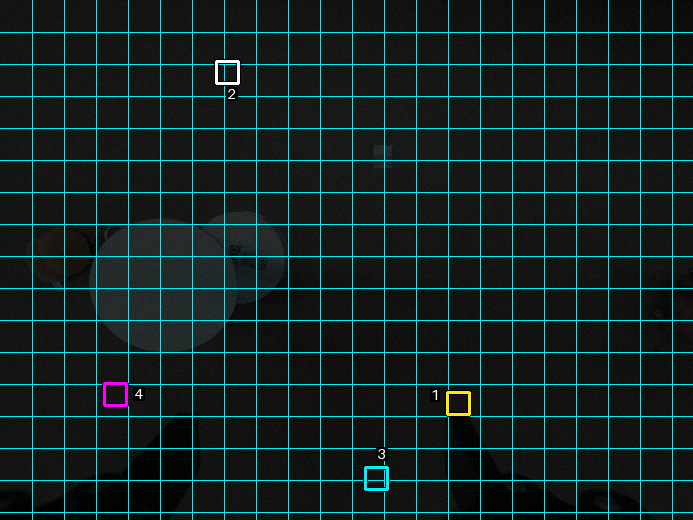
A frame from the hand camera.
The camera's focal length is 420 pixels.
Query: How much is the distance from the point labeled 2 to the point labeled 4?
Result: The distance is about 47.2 centimeters.
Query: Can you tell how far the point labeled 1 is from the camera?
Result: 59.0 centimeters from the camera.
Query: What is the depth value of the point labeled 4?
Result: Depth: 59.8 centimeters.
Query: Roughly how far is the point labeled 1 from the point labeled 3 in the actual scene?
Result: About 16.5 centimeters, straight-line.
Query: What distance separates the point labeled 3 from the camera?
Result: 61.1 centimeters or so.
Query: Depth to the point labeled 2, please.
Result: 52.7 centimeters or so.
